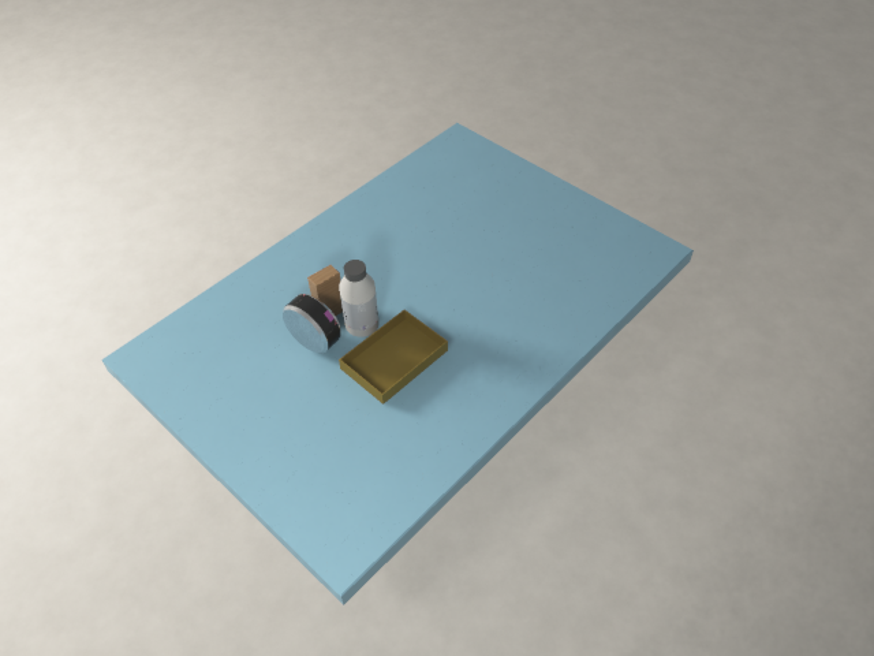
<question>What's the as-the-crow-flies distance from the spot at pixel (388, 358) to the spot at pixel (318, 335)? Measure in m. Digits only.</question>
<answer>0.11</answer>
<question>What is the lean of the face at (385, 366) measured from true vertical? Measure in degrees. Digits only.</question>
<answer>90</answer>
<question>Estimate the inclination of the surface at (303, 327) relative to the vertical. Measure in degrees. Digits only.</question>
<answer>1</answer>
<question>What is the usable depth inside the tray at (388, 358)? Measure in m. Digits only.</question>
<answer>0.02</answer>
